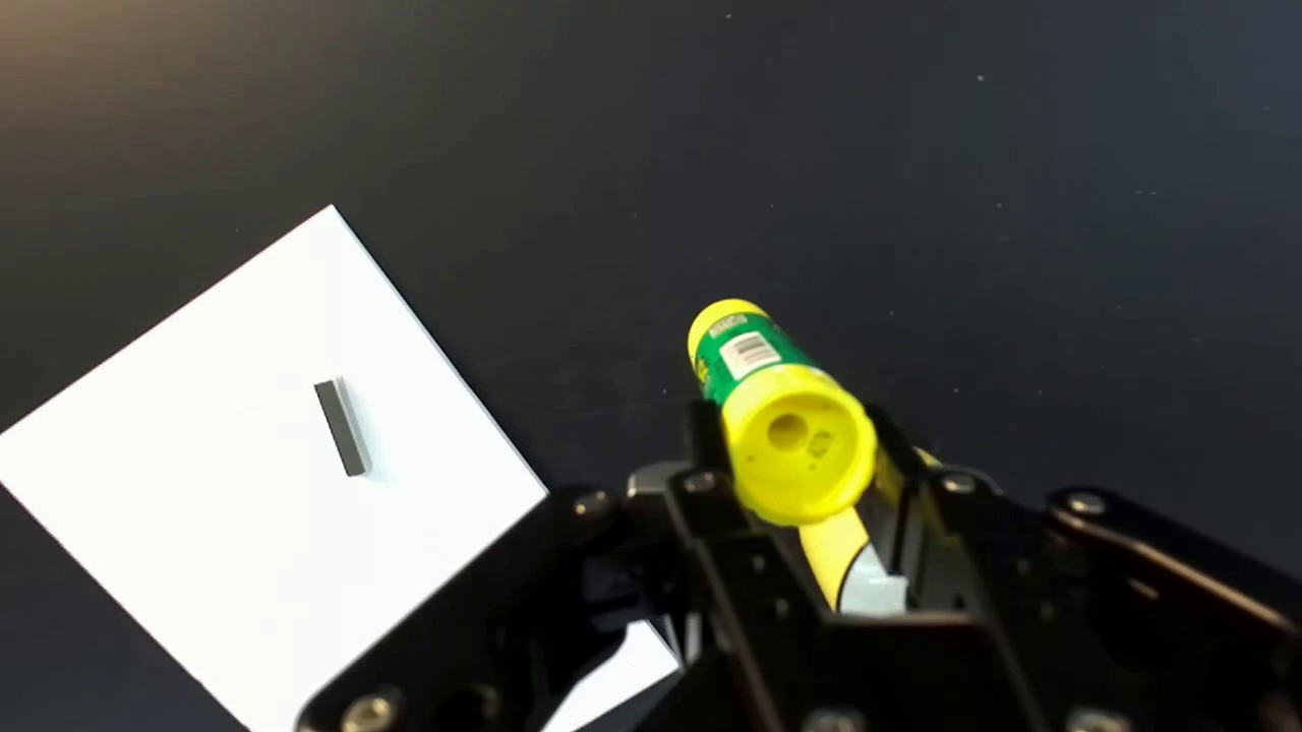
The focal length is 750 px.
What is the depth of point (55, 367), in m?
0.354
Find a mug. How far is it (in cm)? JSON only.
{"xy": [831, 541], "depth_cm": 34.1}
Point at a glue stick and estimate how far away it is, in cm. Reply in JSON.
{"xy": [754, 350], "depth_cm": 18.2}
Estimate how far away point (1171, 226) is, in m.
0.374
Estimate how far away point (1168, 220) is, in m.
0.373
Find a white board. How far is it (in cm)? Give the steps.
Position in the image: (255, 508)
Opposite edges: (118, 602), (444, 357)
Size in the image = √((444 - 118)² + (602 - 357)²) = 408 px
Actual size ≈ 21.7 cm
Distance from the camera = focal length · actual size / size in the image = 750 · 21.7 / 408 = 39.9 cm
